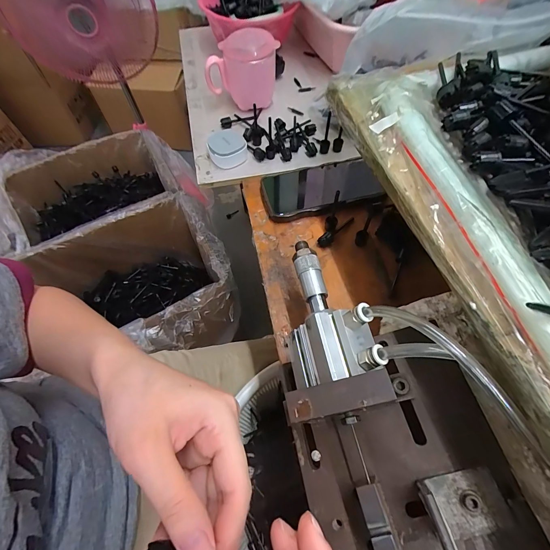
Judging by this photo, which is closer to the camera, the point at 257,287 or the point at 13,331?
the point at 13,331

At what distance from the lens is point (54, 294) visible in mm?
295

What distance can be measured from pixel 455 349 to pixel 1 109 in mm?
1871

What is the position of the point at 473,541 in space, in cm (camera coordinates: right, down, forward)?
(13.1, 17.6, 19.5)

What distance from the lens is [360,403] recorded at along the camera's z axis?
0.188 meters

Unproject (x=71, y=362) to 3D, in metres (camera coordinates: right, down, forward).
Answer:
(-0.152, 0.065, 0.220)

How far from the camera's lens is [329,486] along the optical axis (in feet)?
0.767

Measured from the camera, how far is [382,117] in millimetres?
265

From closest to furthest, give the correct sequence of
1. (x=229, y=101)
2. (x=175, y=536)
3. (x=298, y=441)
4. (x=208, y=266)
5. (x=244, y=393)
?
(x=175, y=536)
(x=298, y=441)
(x=244, y=393)
(x=229, y=101)
(x=208, y=266)

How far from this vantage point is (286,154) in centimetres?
44.6

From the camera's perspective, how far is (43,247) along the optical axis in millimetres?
697

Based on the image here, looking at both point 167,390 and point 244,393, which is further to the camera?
point 244,393

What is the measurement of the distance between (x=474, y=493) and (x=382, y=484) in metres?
0.059

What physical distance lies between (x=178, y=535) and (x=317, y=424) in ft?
0.472

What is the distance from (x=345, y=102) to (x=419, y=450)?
12.38 inches

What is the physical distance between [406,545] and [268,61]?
57.7 cm

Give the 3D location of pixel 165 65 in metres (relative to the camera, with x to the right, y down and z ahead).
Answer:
(-0.464, -0.883, 1.249)

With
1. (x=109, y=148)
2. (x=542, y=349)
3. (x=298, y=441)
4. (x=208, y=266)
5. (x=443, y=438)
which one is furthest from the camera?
(x=109, y=148)

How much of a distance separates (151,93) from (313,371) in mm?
1392

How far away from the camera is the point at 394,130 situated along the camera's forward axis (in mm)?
256

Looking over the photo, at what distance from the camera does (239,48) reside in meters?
0.435

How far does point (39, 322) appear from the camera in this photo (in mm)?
255
